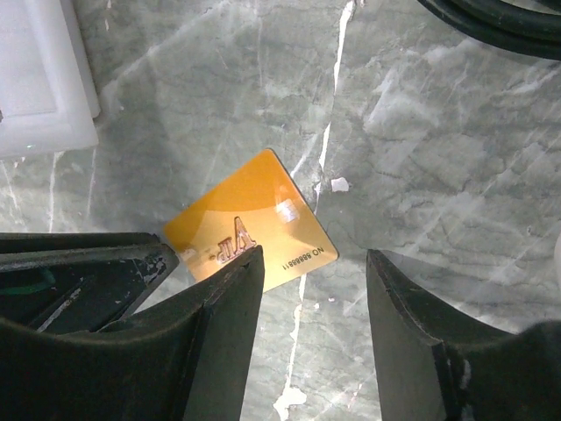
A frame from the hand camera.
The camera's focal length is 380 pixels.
the orange credit card at (252, 212) L/R of the jaws: left
forward distance from the gripper tips along the tool axis to the orange credit card at (252, 212): 26 millimeters
